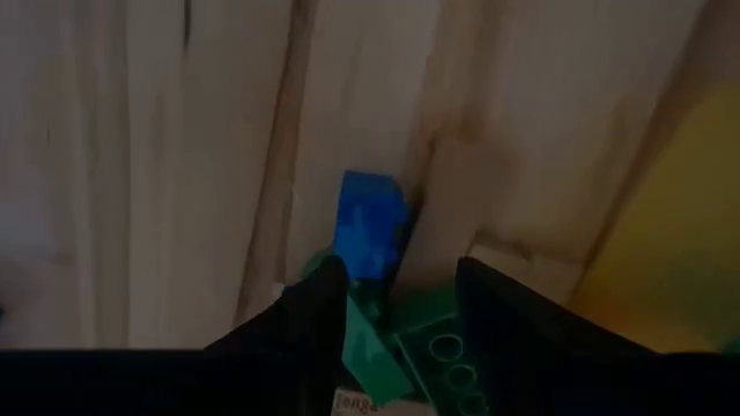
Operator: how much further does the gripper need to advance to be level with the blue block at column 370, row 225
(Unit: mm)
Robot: 31 millimeters
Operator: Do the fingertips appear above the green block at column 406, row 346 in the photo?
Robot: Yep
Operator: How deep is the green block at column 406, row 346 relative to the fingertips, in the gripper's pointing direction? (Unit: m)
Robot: 0.022 meters
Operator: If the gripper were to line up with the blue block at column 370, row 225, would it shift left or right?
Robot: Left
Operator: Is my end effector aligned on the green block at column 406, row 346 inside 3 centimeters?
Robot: Nope
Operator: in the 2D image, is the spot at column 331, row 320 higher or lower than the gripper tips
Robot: Lower
